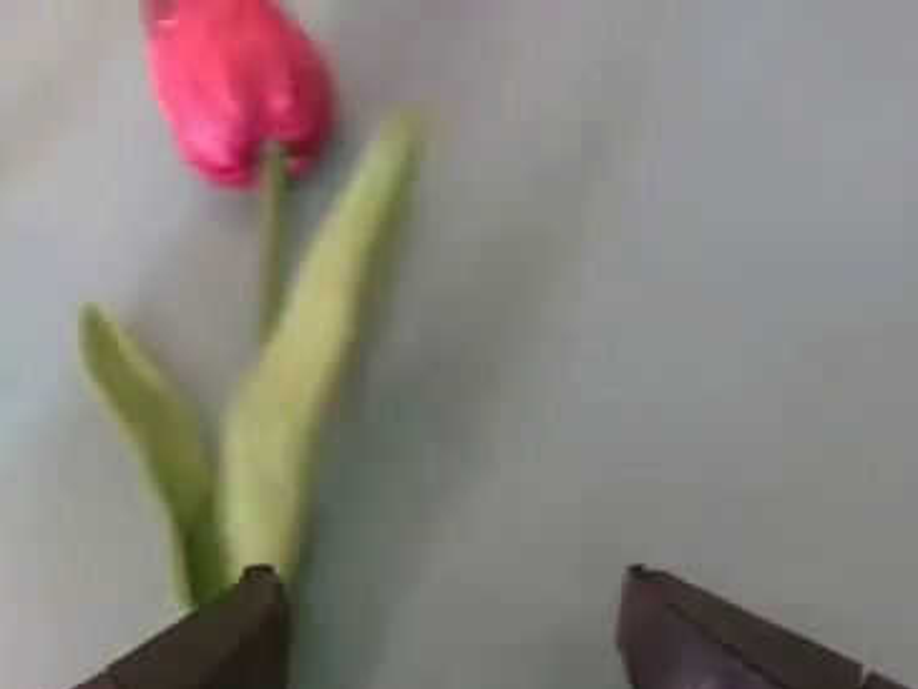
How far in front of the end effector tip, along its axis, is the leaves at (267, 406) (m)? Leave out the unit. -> 0.039
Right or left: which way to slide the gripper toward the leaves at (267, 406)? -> left
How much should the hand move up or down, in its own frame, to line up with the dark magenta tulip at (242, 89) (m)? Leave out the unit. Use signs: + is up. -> 0.069
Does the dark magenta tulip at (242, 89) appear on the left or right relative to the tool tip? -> left
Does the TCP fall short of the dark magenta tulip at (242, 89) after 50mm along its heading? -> yes
